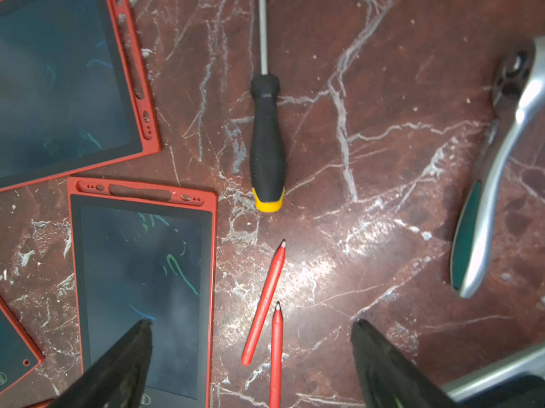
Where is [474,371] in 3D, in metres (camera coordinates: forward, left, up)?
(0.195, -0.153, -0.120)

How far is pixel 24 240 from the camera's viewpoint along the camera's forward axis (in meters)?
0.214

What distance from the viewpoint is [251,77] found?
16.8cm

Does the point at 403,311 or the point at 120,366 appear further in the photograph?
the point at 403,311

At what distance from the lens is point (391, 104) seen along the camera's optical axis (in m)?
0.165

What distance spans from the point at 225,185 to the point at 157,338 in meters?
0.159

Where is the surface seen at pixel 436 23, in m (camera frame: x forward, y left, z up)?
(0.155, -0.103, 0.107)

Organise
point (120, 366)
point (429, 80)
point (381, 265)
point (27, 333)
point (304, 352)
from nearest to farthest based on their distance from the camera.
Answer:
1. point (120, 366)
2. point (429, 80)
3. point (381, 265)
4. point (304, 352)
5. point (27, 333)

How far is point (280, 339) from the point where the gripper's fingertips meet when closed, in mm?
125

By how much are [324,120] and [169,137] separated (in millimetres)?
123

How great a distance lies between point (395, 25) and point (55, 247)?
33.9cm

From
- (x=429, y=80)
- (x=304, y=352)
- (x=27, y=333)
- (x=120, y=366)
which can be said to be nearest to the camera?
(x=120, y=366)

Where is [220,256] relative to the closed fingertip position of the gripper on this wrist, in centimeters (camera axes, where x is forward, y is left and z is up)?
(10.2, 3.8, 0.6)

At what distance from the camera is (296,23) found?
0.525ft

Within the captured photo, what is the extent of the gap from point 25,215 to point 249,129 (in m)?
0.244

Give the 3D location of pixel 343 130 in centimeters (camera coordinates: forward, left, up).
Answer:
(17.0, -5.0, 4.9)

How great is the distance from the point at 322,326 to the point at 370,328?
0.122m

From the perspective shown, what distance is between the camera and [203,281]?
0.199 meters

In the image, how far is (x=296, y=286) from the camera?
0.196 m

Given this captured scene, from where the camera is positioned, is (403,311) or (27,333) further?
(27,333)

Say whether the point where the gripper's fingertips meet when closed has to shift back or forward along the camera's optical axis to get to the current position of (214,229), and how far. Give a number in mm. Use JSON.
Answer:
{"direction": "forward", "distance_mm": 94}

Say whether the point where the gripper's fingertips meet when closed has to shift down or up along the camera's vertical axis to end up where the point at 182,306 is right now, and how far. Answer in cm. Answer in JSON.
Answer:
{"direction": "down", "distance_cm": 3.9}

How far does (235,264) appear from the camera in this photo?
0.198 m

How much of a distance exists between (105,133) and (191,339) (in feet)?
0.626

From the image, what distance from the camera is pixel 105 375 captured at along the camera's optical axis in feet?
0.207

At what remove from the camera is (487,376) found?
0.627 ft
